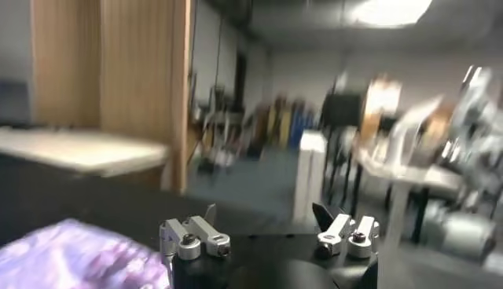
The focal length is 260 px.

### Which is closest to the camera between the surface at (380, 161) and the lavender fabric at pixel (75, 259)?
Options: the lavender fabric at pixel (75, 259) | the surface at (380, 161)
the lavender fabric at pixel (75, 259)

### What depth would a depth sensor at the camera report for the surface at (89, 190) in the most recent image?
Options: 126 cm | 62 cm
62 cm

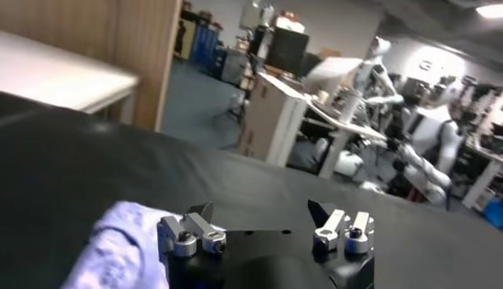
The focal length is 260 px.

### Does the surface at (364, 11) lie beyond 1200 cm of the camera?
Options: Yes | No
No

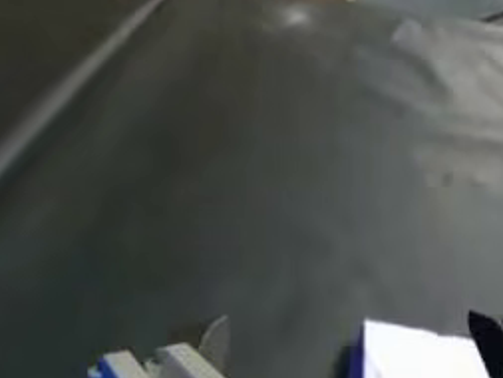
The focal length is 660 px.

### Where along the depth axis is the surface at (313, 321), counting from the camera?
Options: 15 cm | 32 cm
32 cm

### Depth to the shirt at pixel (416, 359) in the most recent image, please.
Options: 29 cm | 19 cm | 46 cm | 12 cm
29 cm

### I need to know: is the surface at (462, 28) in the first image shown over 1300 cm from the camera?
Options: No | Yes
No

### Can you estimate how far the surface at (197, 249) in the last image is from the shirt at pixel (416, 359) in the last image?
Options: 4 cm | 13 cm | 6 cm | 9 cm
13 cm

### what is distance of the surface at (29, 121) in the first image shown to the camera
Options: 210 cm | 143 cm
143 cm

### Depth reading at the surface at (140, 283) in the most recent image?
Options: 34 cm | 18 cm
34 cm

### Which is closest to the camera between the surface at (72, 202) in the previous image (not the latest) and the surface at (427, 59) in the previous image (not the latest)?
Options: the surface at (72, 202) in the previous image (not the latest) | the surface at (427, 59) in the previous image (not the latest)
the surface at (72, 202) in the previous image (not the latest)

